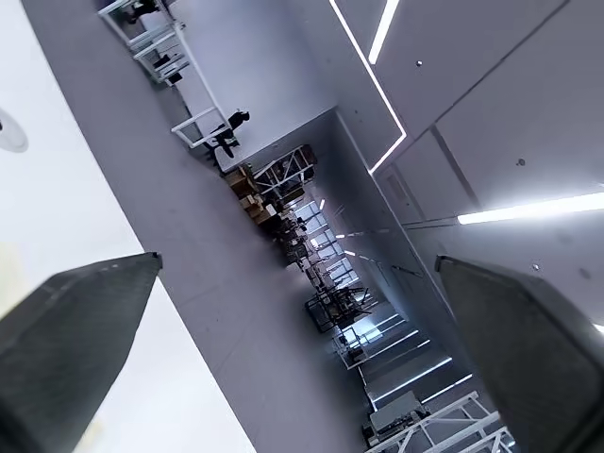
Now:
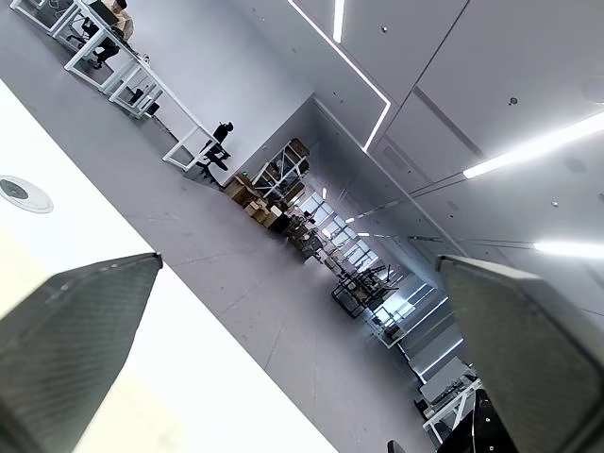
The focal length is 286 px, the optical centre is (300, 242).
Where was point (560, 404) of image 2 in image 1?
on the gripper
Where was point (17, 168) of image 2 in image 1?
[2, 99]
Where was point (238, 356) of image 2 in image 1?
[188, 352]
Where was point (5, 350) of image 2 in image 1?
on the gripper
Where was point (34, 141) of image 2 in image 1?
[31, 75]
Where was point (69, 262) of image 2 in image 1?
[27, 212]
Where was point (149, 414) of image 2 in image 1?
hidden
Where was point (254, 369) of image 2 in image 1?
[202, 369]
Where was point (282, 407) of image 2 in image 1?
[222, 416]
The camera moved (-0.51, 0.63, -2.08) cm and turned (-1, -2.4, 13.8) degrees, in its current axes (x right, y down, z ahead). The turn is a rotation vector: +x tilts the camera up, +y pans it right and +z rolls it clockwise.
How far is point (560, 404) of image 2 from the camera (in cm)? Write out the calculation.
Match in image 1: it moves with the camera, so can't triangulate
Depth ≈ 5.1 cm
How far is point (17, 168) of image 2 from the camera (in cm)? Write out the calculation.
Match in image 1: (2, 99)
Lens distortion: too large to triangulate
Depth ≈ 35.1 cm
